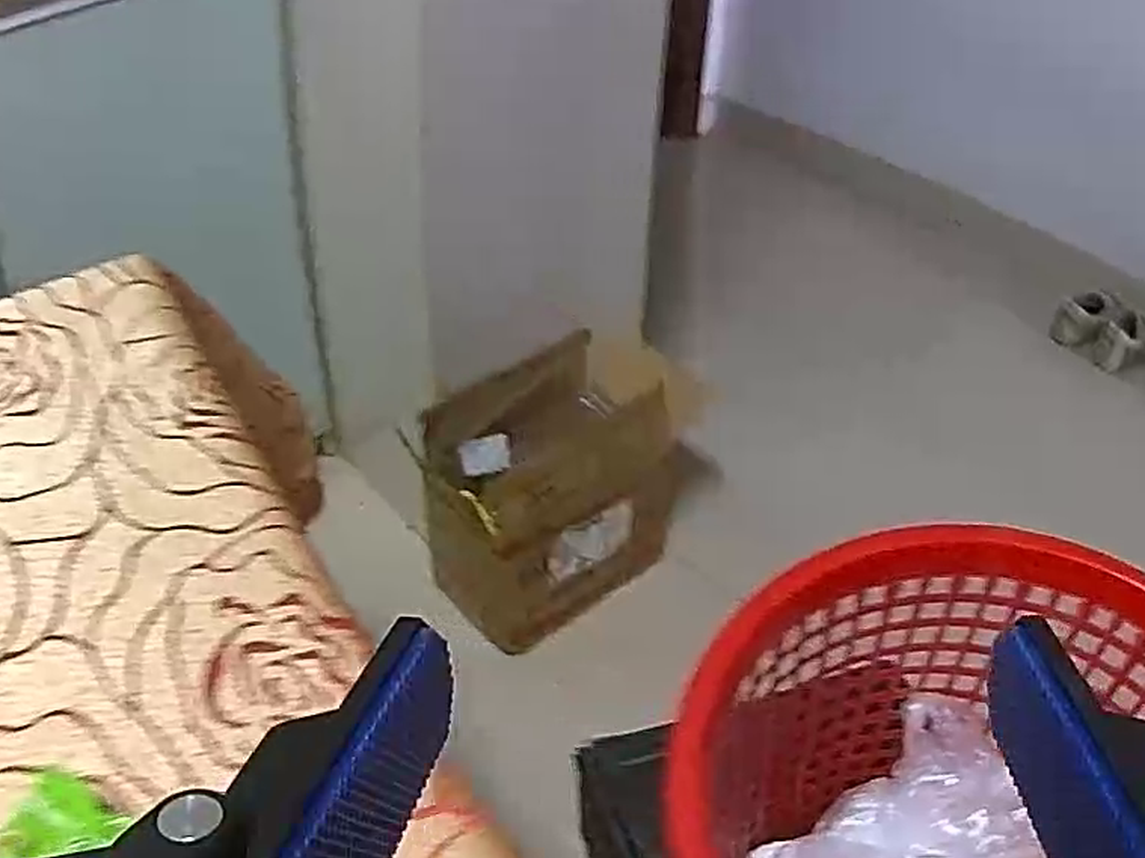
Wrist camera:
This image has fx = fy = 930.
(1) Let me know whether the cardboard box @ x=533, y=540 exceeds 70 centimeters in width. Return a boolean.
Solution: false
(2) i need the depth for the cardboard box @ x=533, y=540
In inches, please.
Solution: 38.4 inches
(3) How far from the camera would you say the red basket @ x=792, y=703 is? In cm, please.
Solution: 31.5 centimeters
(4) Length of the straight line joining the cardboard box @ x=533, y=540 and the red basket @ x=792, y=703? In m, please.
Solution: 0.695 meters
